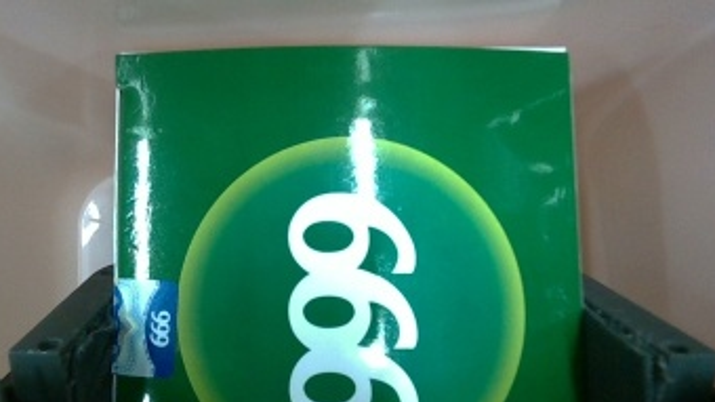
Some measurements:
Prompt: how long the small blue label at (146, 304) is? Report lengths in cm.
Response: Approx. 1.6 cm

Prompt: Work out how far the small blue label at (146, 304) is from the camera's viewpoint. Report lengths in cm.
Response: Approx. 7.7 cm

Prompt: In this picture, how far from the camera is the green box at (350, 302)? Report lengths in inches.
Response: Approx. 3.0 in

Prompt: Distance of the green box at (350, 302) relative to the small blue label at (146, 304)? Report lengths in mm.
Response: Approx. 34 mm

